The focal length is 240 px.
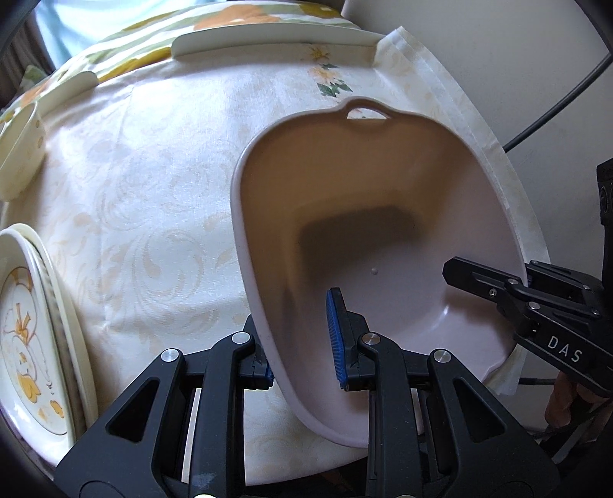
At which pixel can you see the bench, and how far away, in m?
(161,214), 0.142 m

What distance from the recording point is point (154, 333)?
11.7 cm

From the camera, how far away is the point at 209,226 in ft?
0.48

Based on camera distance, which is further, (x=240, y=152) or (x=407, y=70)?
(x=407, y=70)

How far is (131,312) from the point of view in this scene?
0.382ft

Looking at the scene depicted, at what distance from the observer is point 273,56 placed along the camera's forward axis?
0.689 feet

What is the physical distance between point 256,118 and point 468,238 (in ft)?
0.62

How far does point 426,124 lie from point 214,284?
0.17m

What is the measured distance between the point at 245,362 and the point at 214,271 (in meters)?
0.08

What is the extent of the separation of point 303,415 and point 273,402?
0.233ft

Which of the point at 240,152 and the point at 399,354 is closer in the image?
the point at 399,354

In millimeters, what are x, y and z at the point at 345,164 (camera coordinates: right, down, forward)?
(23, -44, 140)

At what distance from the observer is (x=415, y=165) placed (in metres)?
0.15

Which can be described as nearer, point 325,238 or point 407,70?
point 325,238

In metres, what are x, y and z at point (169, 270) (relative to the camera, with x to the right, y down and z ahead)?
(-0.087, 0.021, 0.132)

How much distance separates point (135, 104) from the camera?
164 millimetres

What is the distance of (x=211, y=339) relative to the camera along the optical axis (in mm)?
124

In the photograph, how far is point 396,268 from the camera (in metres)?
0.15
